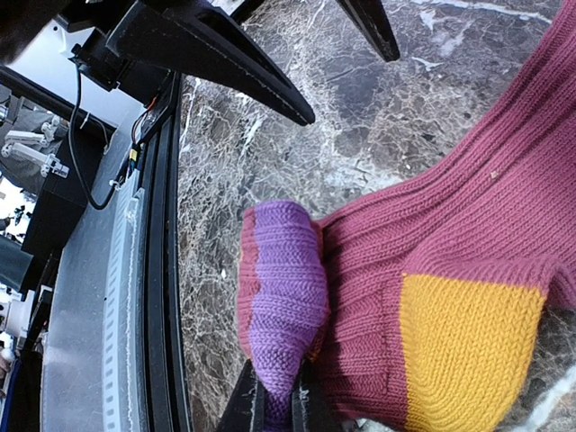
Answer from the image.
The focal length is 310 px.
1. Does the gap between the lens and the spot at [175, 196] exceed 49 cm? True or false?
false
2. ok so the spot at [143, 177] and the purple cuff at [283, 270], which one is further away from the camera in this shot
spot at [143, 177]
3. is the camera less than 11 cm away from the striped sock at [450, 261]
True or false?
true
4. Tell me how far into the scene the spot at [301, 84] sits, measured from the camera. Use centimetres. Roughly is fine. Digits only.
17
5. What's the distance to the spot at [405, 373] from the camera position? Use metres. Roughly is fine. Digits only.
0.07
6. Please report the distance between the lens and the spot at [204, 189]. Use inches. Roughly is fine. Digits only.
8
